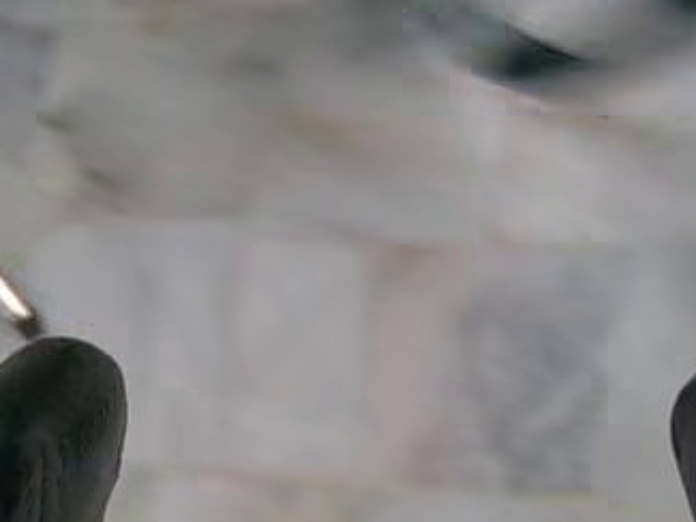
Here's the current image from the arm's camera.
Which is further into the scene, the surface at column 61, row 103 or the surface at column 155, row 279?
surface at column 61, row 103
camera to the surface at column 390, row 465 distance pls
Answer in inches. Digits only.
29.6
From this vantage point, how far off is the surface at column 46, row 296 in inches? Digits only.
35.8
For the log: distance between the surface at column 602, row 200 and the surface at column 61, row 103 in inches? Digits only.
24.9
At what distance from the camera does the surface at column 290, row 221 appear in inches? Digits only.
34.6
distance from the surface at column 46, row 296 to the surface at column 350, row 234 in inches? Digits only.
13.1
Where along the depth axis is the surface at column 602, row 200, counting from the camera in inches? Digits only.
32.4
